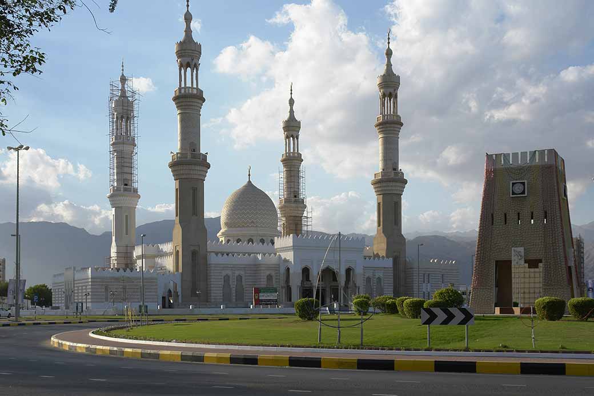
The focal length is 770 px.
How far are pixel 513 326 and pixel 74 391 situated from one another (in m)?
17.8

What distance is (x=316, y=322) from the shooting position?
3594 centimetres

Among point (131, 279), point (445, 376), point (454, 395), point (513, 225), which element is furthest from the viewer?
point (131, 279)

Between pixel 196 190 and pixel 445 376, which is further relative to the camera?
pixel 196 190

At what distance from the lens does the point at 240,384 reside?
51.3ft

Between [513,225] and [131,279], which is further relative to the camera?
[131,279]

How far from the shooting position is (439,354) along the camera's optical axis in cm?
2116

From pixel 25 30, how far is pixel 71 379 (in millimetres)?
7646

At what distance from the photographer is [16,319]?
5122 cm

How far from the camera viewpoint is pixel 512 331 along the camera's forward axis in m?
26.0

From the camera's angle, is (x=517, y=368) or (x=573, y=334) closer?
(x=517, y=368)

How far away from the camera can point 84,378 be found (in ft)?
55.0

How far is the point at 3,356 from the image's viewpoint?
917 inches

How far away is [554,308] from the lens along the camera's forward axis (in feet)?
97.7

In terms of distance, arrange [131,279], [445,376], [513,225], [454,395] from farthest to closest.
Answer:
[131,279] > [513,225] > [445,376] > [454,395]

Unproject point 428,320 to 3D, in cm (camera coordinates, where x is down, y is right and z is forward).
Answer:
(339, 365, 2147)

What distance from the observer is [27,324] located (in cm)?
4844

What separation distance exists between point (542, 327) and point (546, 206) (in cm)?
1229

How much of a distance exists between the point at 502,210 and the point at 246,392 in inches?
1094

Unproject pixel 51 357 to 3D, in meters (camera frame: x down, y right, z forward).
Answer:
(4.70, -7.25, 22.84)

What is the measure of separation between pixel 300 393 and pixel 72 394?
410cm

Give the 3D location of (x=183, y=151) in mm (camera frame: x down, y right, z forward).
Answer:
(-4506, -11043, 75438)

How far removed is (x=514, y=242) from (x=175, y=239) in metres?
44.0
